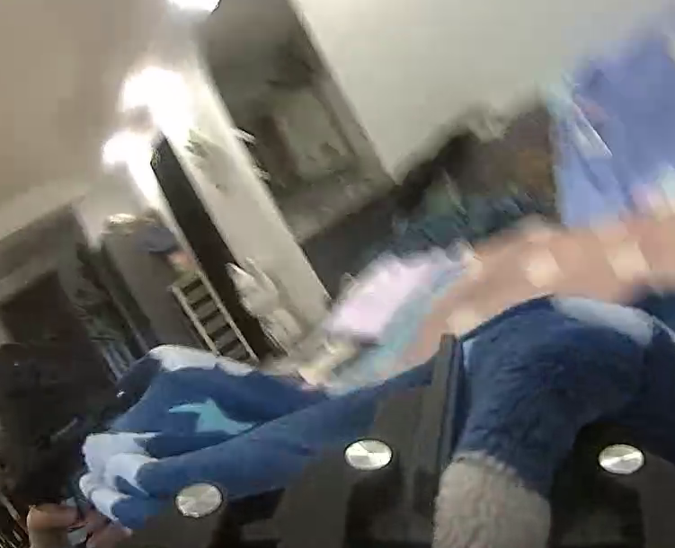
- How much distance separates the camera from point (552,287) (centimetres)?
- Somewhere near 104.8 centimetres.
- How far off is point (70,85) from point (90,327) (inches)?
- The distance is about 83.3 inches.
